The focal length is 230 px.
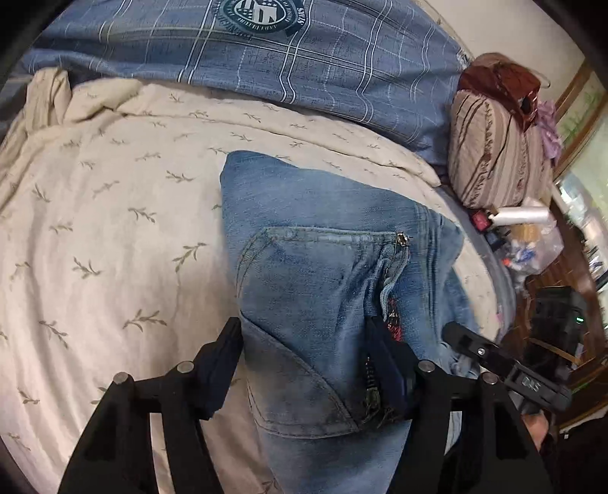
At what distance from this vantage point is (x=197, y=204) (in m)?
0.158

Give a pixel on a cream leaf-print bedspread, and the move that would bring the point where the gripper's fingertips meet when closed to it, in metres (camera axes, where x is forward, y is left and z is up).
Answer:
(106, 212), offset (-0.009, 0.142, 0.070)

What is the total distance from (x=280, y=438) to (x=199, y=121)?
0.307 metres

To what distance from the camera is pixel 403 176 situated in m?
0.350

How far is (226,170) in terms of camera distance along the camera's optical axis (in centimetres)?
14.1

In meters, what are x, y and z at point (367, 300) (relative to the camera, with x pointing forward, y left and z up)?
(0.113, -0.032, -0.020)

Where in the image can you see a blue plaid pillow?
(265, 57)

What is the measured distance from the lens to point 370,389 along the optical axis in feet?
0.306

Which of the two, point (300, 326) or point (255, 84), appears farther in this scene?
point (255, 84)

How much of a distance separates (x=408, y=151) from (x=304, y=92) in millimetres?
256

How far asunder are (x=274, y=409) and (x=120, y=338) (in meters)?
0.091

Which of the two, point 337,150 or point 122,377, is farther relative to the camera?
point 337,150

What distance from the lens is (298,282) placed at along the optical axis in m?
0.108

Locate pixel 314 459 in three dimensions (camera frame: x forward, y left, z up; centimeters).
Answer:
(7.8, -0.5, -9.0)

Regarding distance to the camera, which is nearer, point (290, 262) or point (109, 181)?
point (290, 262)

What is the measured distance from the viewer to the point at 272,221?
0.119 meters

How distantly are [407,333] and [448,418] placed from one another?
7.2 centimetres

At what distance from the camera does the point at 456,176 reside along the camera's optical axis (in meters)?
0.491

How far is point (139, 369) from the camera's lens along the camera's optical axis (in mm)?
91

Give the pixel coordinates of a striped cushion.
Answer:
(494, 151)
